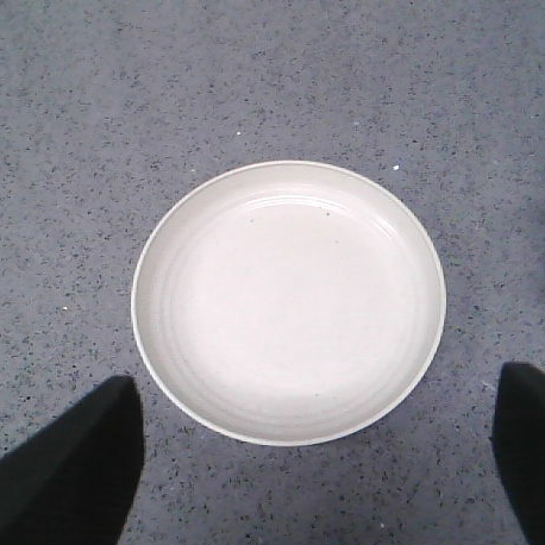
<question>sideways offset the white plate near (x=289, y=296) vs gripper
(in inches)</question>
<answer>Left by 0.6 in</answer>
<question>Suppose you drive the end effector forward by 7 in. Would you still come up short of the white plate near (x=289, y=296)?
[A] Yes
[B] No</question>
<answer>A</answer>
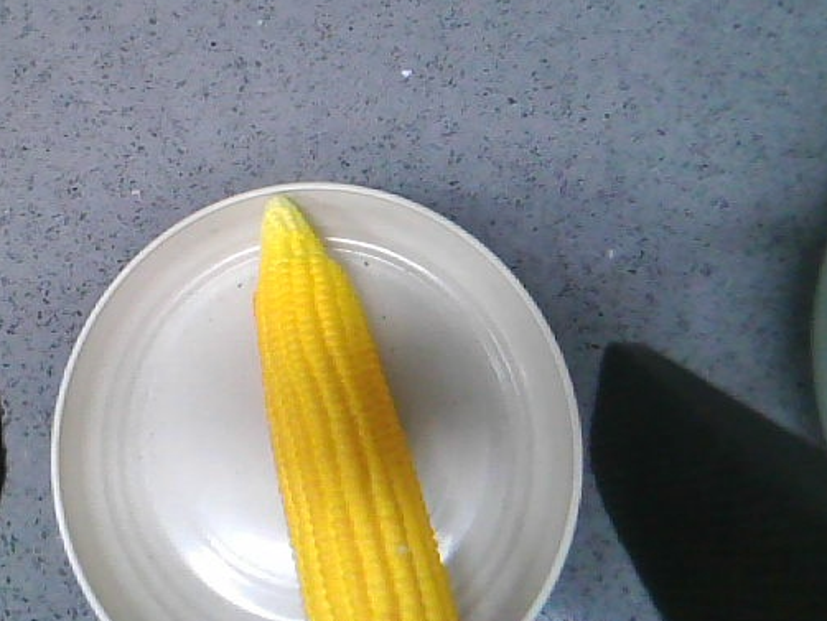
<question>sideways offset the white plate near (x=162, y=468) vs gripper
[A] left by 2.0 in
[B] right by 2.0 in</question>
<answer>A</answer>
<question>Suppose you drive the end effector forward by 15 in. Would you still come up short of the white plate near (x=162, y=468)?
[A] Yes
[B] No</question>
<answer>B</answer>
